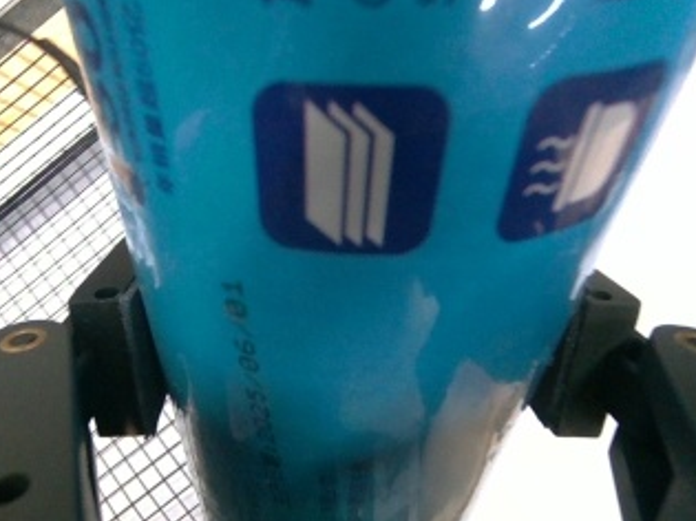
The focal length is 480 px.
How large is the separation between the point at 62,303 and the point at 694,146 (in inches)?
16.37

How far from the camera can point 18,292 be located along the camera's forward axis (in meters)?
0.30

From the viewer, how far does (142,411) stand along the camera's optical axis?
78 millimetres

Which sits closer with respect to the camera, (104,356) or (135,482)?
(104,356)

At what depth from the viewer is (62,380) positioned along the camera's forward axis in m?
0.06

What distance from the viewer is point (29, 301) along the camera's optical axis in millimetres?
300

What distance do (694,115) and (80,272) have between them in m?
0.40

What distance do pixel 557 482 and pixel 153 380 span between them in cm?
30.5

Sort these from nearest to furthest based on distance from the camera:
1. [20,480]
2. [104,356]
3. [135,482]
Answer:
[20,480] → [104,356] → [135,482]

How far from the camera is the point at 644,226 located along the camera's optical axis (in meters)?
0.32

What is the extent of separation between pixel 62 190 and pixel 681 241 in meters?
0.40

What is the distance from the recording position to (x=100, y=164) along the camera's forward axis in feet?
1.00

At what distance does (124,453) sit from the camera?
11.42 inches

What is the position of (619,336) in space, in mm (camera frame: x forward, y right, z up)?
(81, 43, -12)

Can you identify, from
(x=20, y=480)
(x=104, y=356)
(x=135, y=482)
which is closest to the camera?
(x=20, y=480)

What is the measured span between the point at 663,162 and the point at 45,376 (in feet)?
1.17

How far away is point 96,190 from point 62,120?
0.162 feet

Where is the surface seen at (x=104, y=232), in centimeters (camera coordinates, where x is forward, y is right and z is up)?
(30.3, -16.1, 1.8)

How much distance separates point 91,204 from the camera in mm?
304

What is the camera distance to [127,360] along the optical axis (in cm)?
7.4

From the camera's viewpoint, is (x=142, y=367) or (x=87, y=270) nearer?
(x=142, y=367)

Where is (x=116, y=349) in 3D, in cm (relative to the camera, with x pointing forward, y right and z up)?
(7.3, -3.7, -1.4)
